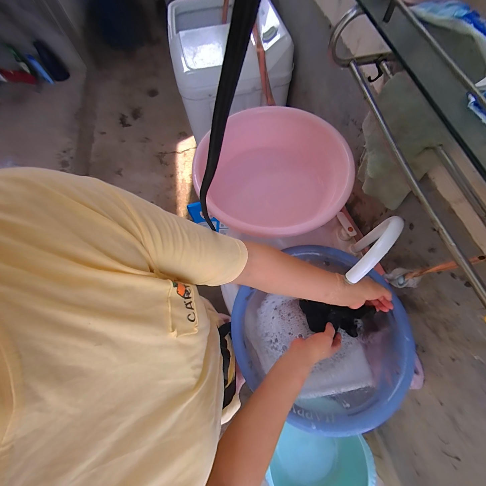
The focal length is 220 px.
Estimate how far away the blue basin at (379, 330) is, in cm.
49.7
